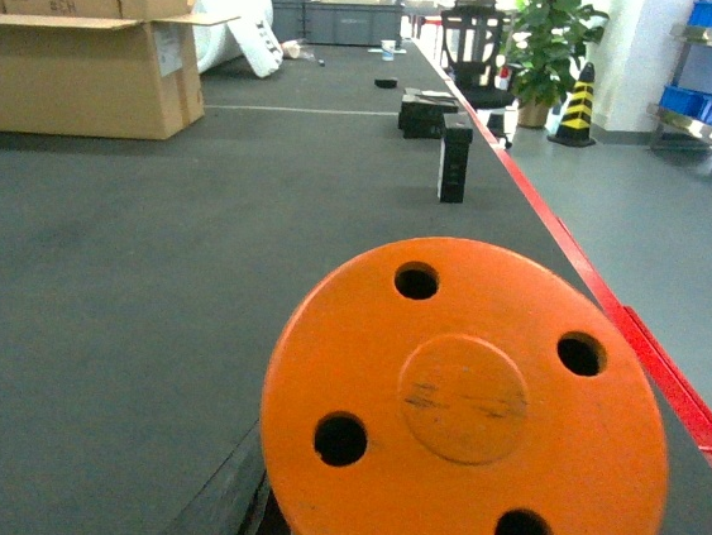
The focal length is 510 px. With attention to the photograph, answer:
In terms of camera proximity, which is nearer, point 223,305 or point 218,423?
point 218,423

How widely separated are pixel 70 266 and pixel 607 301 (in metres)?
0.685

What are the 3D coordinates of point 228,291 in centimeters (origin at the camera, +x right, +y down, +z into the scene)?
(-15.8, 3.0, 62.4)

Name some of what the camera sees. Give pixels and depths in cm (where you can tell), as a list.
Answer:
- yellow-and-black striped cone (577, 108)
- metal shelf (703, 128)
- orange cap (466, 411): 7.4 cm
- black office chair (476, 38)

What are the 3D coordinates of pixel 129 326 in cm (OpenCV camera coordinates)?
(-24.9, 6.6, 55.0)

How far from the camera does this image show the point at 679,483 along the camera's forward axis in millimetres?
401

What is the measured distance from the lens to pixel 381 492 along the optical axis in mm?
70

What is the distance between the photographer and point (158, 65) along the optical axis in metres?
1.113

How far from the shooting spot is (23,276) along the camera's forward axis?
63.7 centimetres

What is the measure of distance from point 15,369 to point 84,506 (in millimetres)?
195

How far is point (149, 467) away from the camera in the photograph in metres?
0.390

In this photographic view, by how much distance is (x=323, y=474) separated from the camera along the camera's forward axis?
0.228ft

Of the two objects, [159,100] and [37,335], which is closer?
[37,335]

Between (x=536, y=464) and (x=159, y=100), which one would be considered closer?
(x=536, y=464)

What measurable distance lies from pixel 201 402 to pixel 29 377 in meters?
0.174

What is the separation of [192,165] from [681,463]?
0.937 m

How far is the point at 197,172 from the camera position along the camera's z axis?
0.997 metres

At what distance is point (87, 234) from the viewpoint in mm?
748
